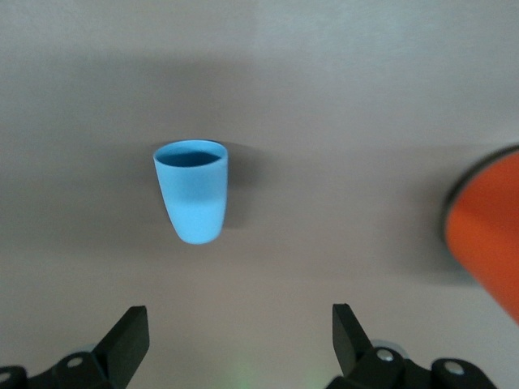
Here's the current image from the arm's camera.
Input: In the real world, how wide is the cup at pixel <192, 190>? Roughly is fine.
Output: roughly 0.07 meters
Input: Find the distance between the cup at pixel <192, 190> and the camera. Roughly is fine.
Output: roughly 0.32 meters
